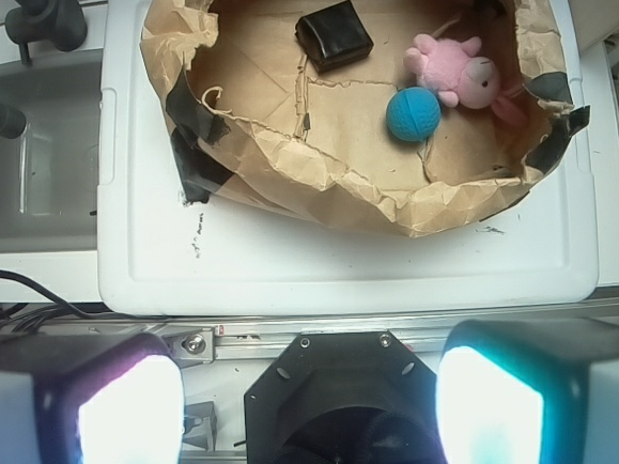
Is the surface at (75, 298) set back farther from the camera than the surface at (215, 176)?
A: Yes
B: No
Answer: A
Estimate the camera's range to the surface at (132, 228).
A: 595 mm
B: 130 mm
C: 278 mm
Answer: C
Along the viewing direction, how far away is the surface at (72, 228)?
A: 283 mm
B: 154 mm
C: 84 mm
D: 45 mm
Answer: A
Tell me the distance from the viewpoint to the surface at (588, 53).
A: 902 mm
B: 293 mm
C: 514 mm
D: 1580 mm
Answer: B
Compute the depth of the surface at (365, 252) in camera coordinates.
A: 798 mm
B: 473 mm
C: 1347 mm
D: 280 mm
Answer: D
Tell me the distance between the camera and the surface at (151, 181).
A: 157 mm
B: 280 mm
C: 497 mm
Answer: B
